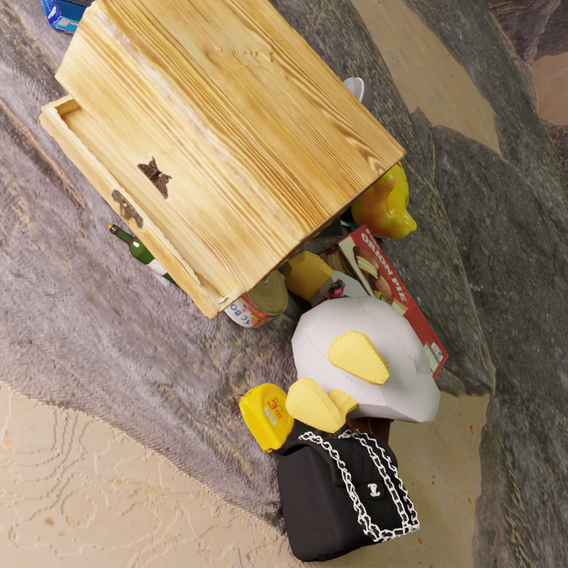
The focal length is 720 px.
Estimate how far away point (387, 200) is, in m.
1.146
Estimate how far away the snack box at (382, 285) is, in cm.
103.9
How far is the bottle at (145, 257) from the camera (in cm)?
75.2
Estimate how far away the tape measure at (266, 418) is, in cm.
77.1
